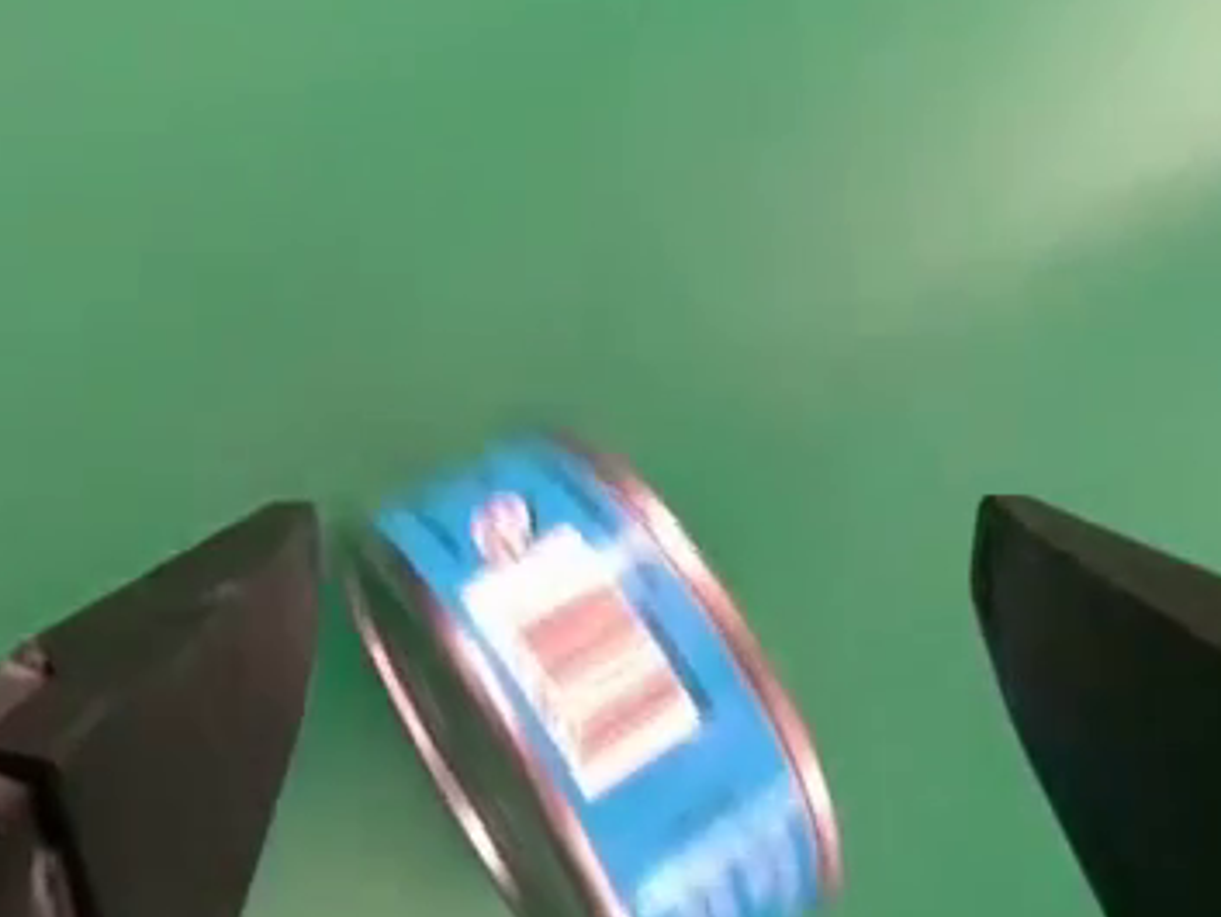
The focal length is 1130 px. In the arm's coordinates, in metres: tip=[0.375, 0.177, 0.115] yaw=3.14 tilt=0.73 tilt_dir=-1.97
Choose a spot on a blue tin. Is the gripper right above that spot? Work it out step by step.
Blue tin: at (596, 700)
Going straight down, the gripper lands at: (527, 590)
Offset right in the picture: about 0.008 m
Offset up in the picture: about -0.012 m
Picture right, in the arm's axes = (cos(yaw), sin(yaw)) = (cos(3.14), sin(3.14)) = (-1.000, 0.002)
Picture up, in the arm's axes = (-sin(yaw), cos(yaw)) = (-0.002, -1.000)
Move = offset right * picture right + offset up * picture up = 0.008 * (-1.000, 0.002) + (-0.012) * (-0.002, -1.000) = (-0.008, 0.012) m
Goal = tip + move = (0.375, 0.177) + (-0.008, 0.012) = (0.367, 0.189) m
Length of the move = sqrt((-0.008)^2 + 0.012^2) = 0.014 m
Lined up (within 0.02 m)? 0.014 < 0.02, so yes
